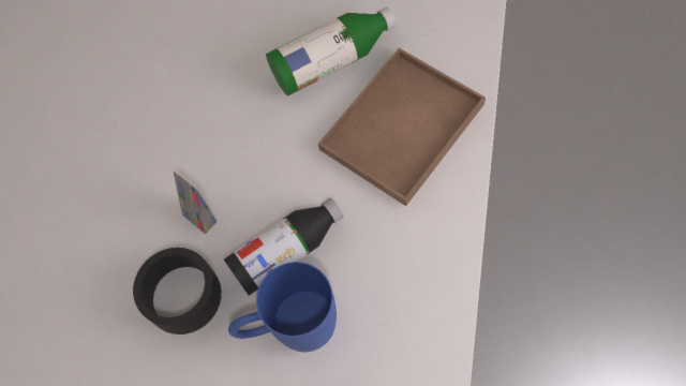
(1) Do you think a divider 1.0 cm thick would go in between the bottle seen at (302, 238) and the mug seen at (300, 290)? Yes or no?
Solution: yes
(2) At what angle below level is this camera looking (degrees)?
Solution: roughly 66°
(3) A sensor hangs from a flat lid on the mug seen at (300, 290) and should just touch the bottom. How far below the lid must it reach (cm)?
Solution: roughly 9.8 cm
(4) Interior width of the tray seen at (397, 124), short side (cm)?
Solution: roughly 13.3 cm
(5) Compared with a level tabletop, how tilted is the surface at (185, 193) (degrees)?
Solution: roughly 77°
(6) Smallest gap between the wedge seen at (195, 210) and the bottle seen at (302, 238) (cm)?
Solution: roughly 5.8 cm
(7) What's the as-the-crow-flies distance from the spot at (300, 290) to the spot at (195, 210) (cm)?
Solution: roughly 16.3 cm
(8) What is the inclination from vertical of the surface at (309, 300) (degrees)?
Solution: roughly 90°
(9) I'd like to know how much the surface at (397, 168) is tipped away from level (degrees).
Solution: roughly 0°
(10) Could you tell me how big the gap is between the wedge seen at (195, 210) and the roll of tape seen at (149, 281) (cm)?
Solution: roughly 3.7 cm
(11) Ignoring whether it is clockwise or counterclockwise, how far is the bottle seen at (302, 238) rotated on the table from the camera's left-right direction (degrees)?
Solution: roughly 36°
